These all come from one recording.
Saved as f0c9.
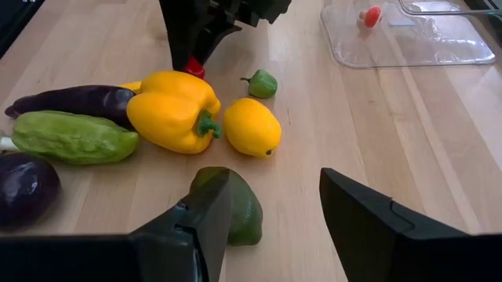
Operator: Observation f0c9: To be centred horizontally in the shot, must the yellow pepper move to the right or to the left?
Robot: right
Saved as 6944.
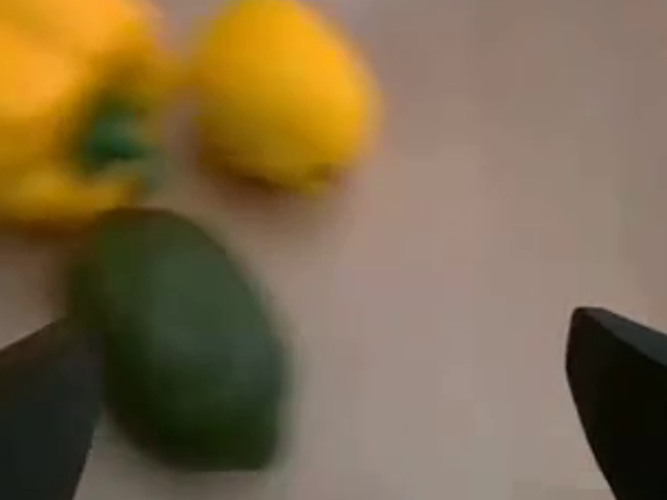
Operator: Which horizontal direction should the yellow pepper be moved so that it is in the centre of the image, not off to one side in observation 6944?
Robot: right
